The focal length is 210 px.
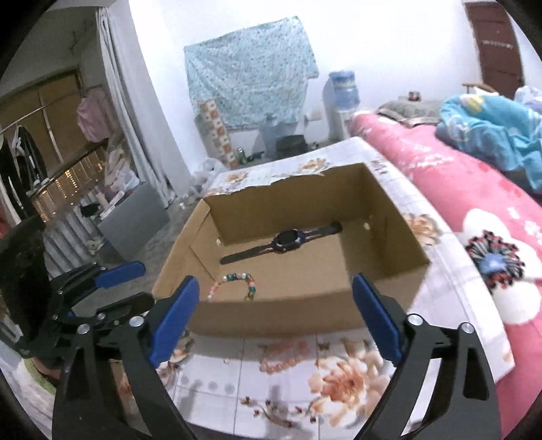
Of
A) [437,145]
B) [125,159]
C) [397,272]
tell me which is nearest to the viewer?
[397,272]

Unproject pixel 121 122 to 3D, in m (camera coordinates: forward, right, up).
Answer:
(1.252, -1.343, 0.859)

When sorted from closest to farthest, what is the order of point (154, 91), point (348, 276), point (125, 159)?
point (348, 276)
point (154, 91)
point (125, 159)

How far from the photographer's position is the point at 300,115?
187.6cm

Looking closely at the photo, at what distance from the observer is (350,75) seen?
4.660ft

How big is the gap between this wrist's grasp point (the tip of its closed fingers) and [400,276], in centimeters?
9.7

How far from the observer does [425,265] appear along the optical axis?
0.139 m

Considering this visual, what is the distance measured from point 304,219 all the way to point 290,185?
0.233 ft

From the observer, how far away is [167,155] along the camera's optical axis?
1.601 m

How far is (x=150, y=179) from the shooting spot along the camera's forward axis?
1582 mm

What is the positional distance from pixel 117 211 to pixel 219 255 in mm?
1298

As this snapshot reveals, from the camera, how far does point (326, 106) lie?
5.866 ft

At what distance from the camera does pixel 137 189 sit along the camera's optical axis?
1.285 m

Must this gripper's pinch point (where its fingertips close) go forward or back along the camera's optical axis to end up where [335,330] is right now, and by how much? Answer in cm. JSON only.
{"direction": "forward", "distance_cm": 8.4}

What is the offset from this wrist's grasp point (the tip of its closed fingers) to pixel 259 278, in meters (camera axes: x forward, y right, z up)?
(0.195, -0.030, -0.053)

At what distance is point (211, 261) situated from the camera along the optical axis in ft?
1.146

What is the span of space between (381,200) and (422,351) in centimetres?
22.8

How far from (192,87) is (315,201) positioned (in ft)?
6.881

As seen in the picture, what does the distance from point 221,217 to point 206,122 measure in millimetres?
1773

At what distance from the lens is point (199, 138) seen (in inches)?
75.66

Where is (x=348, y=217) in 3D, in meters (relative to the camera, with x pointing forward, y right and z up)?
(0.362, 0.128, 0.009)

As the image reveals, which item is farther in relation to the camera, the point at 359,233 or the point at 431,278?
the point at 359,233

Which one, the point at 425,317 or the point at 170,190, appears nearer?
the point at 425,317

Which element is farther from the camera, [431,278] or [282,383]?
[431,278]

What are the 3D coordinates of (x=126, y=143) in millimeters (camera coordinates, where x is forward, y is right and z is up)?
(1457, -1411, 738)

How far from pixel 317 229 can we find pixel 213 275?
20.1cm

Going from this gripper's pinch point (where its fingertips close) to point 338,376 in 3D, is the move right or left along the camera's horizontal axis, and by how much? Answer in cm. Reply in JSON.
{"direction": "right", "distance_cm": 6.6}
